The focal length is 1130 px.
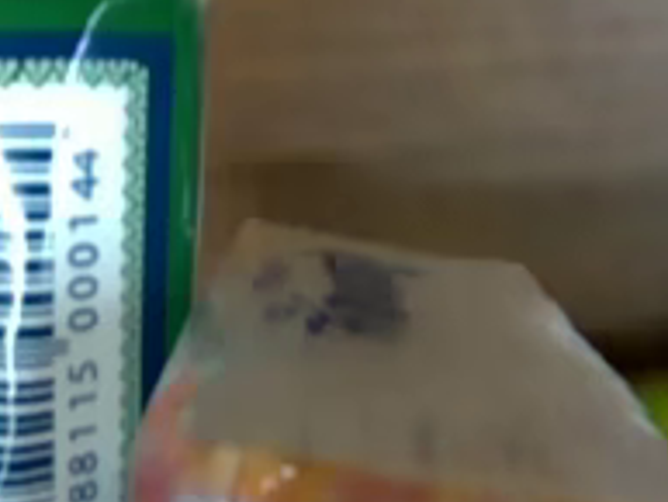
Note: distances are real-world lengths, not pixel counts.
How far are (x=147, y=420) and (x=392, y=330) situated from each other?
2.0 cm

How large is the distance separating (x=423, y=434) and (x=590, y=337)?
0.451 feet

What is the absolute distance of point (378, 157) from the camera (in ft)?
0.54

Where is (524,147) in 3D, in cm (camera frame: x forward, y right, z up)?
(17.3, 2.7, 1.5)

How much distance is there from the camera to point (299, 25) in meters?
0.15

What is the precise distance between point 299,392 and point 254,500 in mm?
10

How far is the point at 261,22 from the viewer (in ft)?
0.50

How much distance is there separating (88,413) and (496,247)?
122 millimetres

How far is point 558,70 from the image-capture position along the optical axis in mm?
170

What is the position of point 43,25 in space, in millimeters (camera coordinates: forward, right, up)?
(57, -15, 12)

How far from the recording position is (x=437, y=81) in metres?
0.16

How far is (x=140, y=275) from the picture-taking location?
62 mm

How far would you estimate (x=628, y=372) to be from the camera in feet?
0.64

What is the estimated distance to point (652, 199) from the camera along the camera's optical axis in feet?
0.60

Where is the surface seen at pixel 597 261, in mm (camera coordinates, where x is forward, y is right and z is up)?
(185, 41, -2)

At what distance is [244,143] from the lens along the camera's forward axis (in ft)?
0.52

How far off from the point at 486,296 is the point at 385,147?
8.3 cm
